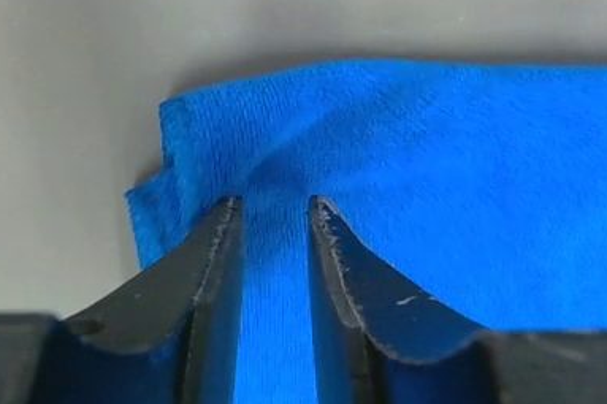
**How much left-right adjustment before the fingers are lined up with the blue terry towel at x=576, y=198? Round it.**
right by 0.08 m

